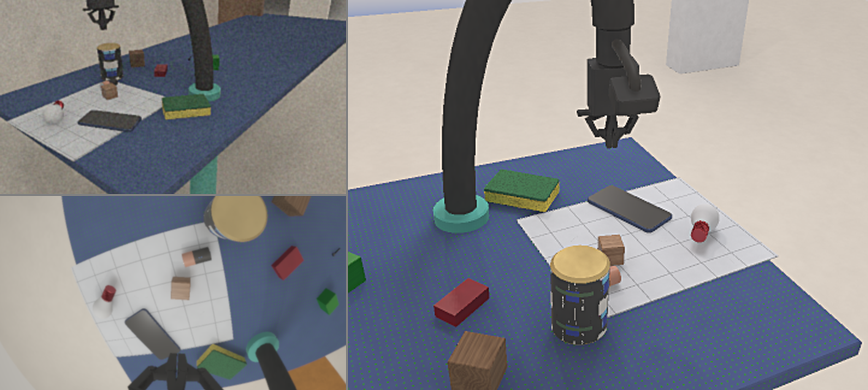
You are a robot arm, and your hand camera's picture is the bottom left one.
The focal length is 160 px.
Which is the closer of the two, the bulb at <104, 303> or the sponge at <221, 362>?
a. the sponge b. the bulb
b. the bulb

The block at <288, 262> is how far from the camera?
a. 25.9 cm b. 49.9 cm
a. 25.9 cm

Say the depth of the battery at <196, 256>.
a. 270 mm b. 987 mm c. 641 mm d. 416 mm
a. 270 mm

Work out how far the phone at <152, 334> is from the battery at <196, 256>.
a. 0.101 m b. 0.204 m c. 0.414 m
b. 0.204 m

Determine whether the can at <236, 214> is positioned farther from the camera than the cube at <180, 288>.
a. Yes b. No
b. No

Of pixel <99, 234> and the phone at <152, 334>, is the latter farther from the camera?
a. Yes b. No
a. Yes

